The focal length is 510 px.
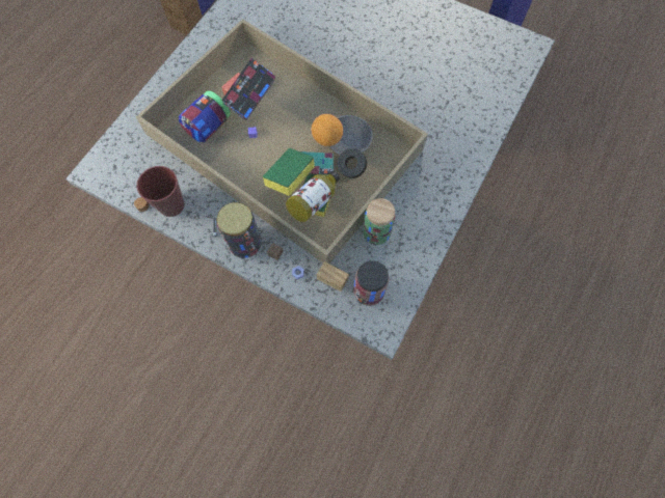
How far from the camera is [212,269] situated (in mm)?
2181

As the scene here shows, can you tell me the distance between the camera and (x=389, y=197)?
1259mm

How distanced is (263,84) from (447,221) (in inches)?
21.63

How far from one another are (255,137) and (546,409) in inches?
59.69

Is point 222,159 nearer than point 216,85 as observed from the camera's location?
Yes

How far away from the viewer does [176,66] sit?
140.9 cm

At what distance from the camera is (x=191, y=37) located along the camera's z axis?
1.447 m

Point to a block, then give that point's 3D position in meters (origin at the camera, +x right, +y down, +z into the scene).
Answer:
(333, 276), at (0.001, 0.062, 1.149)

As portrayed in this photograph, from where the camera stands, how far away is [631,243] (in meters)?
2.217

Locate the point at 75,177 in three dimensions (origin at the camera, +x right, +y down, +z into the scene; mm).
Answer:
(-648, -179, 1283)

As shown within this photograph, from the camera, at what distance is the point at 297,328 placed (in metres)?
2.086

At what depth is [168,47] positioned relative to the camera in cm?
262.4

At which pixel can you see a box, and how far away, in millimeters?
[248, 89], 1206 millimeters

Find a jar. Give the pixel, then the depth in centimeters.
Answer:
(204, 116), 124.9 centimeters

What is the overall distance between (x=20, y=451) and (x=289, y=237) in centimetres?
151.4

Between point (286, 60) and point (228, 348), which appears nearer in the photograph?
point (286, 60)

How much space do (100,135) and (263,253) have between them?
64.66 inches

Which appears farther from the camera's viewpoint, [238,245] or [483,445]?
[483,445]

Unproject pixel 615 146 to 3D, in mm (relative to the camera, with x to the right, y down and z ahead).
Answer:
(1332, -482, 2395)

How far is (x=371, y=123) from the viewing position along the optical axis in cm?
133.5
